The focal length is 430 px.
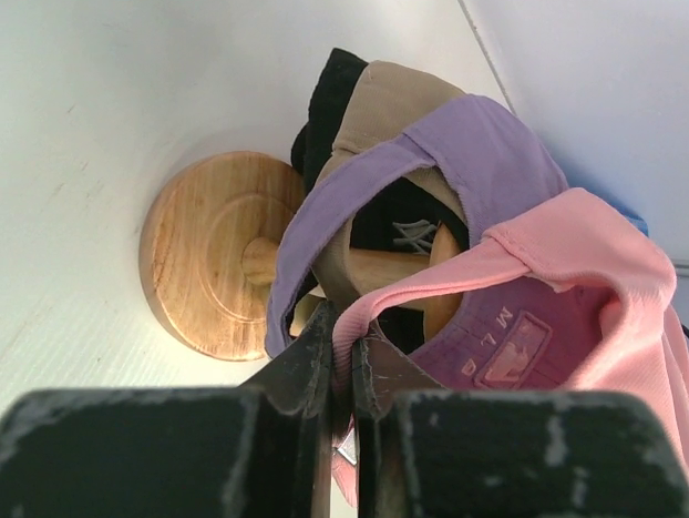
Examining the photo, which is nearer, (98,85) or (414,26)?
(98,85)

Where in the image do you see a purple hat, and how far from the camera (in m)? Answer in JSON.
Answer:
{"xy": [479, 146], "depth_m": 0.180}

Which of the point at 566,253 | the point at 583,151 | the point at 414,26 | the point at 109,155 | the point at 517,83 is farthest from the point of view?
the point at 583,151

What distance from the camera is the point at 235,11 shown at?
0.316 meters

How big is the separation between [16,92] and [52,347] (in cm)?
14.1

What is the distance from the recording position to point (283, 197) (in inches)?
13.30

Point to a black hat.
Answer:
[327, 98]

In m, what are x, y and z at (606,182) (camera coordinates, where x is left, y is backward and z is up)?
(-0.470, -0.762, 0.137)

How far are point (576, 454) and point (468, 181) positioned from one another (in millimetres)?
153

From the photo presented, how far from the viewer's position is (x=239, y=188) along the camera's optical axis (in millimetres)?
311

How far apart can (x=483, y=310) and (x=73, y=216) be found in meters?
0.232

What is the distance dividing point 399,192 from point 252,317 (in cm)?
18.1

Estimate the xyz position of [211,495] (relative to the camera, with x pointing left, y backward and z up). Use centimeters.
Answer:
(0.9, -3.0, -1.6)

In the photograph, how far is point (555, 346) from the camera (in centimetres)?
17.3

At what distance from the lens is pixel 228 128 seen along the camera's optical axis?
31.8cm

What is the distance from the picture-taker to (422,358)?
167 mm

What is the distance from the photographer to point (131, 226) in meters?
0.274

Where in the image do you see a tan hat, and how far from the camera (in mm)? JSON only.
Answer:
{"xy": [378, 98], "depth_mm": 187}

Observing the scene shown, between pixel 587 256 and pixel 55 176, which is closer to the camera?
pixel 587 256

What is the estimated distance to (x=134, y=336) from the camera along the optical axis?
280mm
